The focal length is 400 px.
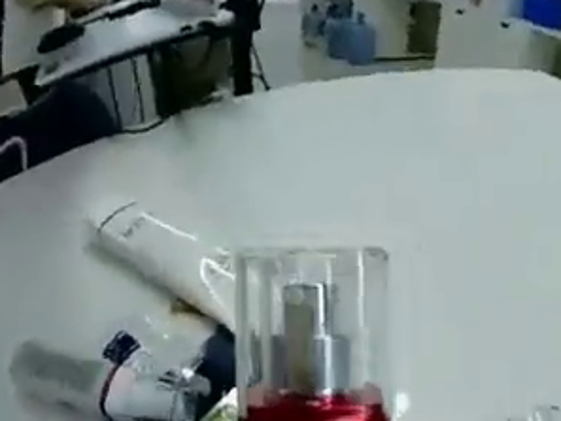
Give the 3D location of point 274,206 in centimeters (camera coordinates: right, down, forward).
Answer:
(-0.5, -0.3, 33.8)

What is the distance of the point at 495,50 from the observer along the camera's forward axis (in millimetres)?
2187

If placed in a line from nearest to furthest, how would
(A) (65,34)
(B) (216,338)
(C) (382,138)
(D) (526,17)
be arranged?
(B) (216,338), (C) (382,138), (A) (65,34), (D) (526,17)

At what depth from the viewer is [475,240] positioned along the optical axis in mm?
287

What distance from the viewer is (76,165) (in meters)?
0.463

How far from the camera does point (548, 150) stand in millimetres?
431

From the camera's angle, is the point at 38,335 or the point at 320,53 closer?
the point at 38,335

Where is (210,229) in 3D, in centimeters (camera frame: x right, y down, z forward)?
(-5.7, 1.4, 32.0)

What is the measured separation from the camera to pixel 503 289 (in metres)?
0.243

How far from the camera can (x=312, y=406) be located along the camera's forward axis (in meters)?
0.083

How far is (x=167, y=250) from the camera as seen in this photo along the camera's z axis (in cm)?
26.8

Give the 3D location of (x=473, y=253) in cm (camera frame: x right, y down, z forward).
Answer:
(14.6, 2.8, 27.6)

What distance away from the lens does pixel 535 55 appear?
2.046 metres

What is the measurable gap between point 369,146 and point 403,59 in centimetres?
359.9

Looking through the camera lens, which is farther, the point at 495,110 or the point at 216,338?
the point at 495,110

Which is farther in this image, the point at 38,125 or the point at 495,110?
the point at 38,125

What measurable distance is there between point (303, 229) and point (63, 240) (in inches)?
8.71

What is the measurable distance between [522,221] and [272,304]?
0.300 m

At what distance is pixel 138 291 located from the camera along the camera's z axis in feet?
0.881

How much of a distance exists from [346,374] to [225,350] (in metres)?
0.146

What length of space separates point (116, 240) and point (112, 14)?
1292 mm

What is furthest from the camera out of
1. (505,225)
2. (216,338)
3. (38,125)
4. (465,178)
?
(38,125)

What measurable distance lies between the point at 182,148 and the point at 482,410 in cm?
40.1
